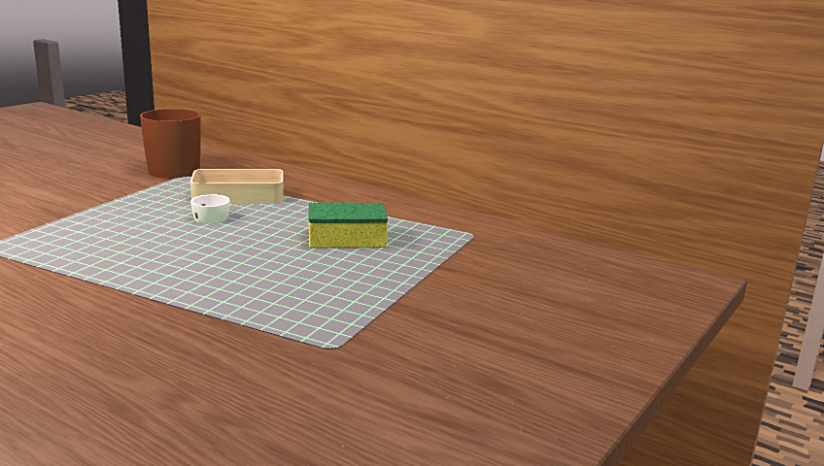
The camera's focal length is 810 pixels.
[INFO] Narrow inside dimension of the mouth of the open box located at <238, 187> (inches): 2.7
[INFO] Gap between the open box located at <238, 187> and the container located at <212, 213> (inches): 1.3
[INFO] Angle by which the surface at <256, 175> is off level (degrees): 90
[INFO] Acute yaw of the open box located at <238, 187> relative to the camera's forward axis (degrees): 81
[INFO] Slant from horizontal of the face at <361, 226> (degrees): 89
